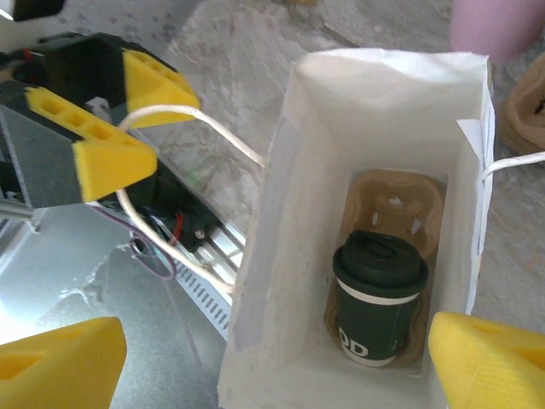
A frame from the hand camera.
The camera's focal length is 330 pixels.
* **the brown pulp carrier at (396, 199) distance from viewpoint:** 41 cm
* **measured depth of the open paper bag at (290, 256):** 27 cm
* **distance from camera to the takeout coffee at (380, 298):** 29 cm
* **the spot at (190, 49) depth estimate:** 64 cm
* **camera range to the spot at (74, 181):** 16 cm
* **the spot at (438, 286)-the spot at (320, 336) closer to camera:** the spot at (438, 286)
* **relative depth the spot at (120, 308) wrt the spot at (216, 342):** 8 cm
